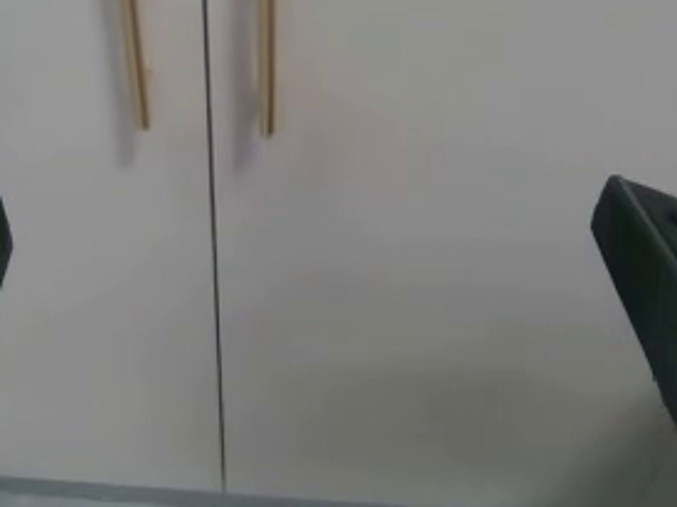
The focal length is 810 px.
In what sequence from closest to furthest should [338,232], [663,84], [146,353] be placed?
[663,84] < [338,232] < [146,353]

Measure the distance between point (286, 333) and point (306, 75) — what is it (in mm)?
233

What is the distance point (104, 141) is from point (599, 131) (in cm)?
32.5

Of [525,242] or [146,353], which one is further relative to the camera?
[146,353]

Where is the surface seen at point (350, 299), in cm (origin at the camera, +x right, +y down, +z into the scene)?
(0.7, 3.5, 62.1)

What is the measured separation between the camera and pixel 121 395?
0.69 metres

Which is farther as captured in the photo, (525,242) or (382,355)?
(382,355)

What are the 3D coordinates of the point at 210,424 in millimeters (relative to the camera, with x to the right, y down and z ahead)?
(-120, 158, 721)

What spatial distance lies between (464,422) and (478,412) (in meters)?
0.02

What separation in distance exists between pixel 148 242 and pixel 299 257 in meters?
0.11

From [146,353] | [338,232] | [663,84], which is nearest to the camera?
[663,84]

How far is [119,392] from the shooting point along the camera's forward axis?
69.3 centimetres

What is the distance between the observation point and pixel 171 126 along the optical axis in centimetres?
51.7

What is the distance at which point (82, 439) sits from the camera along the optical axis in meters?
0.74

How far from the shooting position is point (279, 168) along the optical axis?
1.773 ft

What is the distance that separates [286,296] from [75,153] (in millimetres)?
196

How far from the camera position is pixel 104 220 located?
56.7 cm

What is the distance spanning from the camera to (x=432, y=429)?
0.72 m

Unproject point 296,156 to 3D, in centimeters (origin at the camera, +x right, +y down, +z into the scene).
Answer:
(-3.0, -6.6, 53.5)

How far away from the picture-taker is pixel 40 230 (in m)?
0.57

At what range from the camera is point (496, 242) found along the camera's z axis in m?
0.58

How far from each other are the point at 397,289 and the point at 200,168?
18.0 centimetres

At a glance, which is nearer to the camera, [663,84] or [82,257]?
[663,84]
